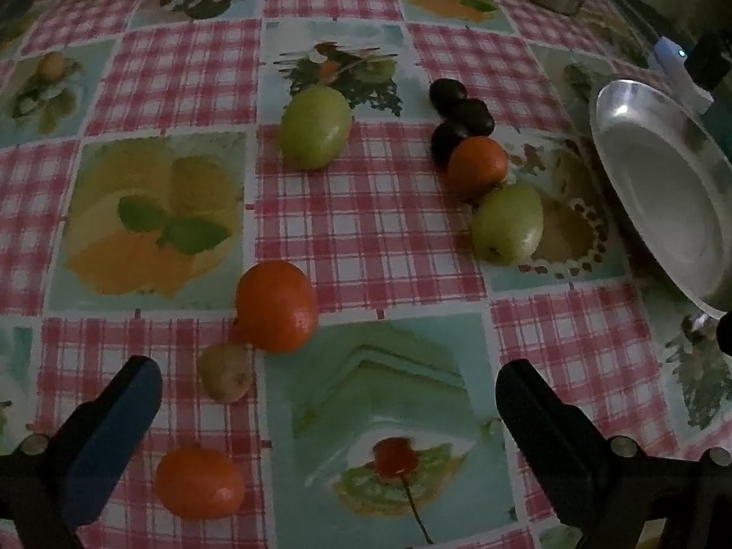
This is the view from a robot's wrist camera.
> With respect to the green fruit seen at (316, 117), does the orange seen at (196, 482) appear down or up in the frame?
Down.
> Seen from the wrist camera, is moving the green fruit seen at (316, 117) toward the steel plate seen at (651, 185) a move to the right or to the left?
Right.
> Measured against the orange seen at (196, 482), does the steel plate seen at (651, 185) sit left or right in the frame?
Right.
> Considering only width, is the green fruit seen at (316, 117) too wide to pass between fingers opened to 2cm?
Yep.
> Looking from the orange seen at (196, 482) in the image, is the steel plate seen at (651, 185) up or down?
Up.
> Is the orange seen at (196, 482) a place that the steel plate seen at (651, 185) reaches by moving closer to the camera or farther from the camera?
Closer.
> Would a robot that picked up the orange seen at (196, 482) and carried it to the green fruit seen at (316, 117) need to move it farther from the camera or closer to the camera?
Farther.
